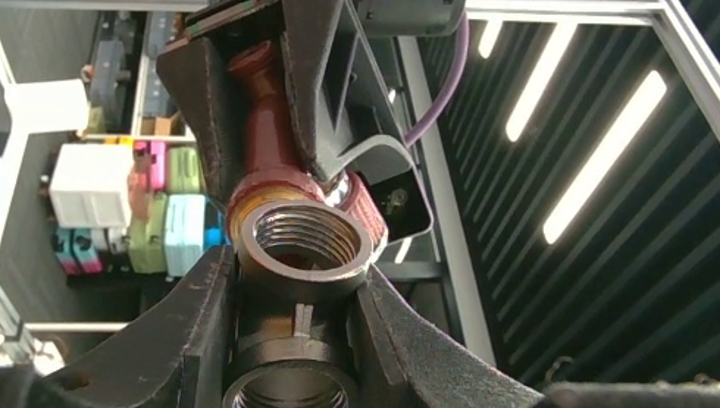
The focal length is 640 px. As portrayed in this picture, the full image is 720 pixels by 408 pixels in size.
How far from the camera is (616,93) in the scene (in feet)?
10.320

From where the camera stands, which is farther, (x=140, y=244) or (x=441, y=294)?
(x=441, y=294)

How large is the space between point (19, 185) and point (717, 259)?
3293mm

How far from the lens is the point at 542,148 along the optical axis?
3.787m

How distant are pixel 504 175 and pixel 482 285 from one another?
819 millimetres

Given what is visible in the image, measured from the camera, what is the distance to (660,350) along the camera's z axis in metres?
2.976

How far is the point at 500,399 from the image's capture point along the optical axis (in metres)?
0.042

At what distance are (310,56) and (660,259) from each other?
3022 mm

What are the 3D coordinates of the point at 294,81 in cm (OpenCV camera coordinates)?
(-2.0, -3.8, 19.3)

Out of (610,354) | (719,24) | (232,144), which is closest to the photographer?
(232,144)

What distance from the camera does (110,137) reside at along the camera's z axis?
413.9 cm

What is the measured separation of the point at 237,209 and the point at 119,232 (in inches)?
161.23

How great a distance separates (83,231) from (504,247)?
2718 millimetres

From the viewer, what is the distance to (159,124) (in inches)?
179.47

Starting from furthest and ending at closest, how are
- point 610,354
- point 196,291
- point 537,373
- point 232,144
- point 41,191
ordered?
point 537,373
point 41,191
point 610,354
point 232,144
point 196,291

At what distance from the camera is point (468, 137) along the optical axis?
15.316 feet

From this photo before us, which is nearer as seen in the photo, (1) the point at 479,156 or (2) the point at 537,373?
(2) the point at 537,373

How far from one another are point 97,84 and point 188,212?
116.1 cm

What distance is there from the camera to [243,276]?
0.408ft

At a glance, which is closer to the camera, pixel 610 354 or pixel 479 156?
pixel 610 354

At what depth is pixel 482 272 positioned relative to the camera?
14.866ft

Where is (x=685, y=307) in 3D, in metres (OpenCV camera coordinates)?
(1.383, 0.441, 2.869)

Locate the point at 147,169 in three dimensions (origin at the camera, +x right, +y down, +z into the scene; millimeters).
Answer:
(-1429, -231, 4129)
